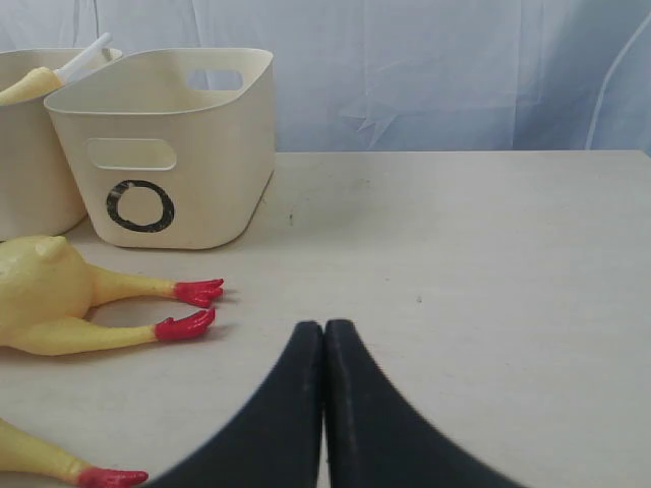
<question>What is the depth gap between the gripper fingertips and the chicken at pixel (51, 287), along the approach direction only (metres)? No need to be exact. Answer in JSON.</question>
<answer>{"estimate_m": 0.23}</answer>
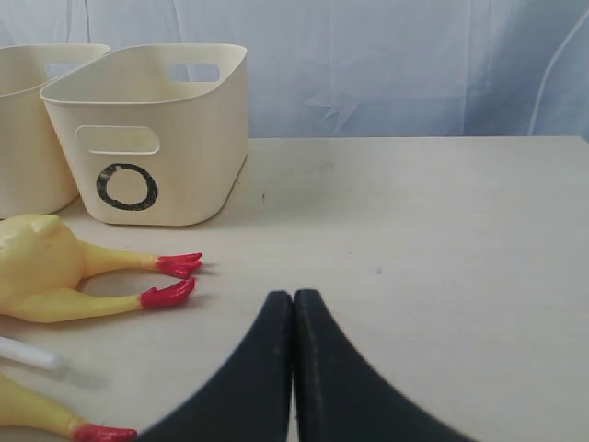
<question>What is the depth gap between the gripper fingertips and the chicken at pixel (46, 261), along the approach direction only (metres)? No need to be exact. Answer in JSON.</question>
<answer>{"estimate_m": 0.23}</answer>
